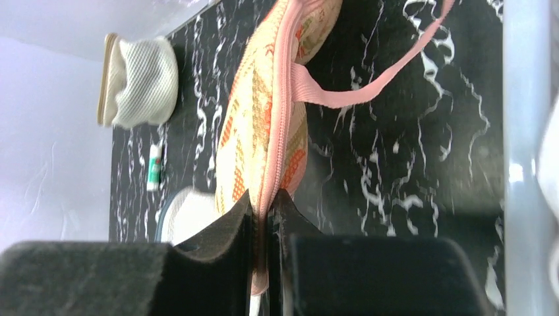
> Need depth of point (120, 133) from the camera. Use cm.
Approximately 67.3 cm.
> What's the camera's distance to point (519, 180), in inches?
4.3 in.
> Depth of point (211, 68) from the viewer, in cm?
That's 44.0 cm.
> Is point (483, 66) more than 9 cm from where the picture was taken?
Yes.
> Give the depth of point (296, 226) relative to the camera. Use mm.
90 mm.
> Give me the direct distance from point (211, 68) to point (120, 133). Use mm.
Estimated: 366 mm.
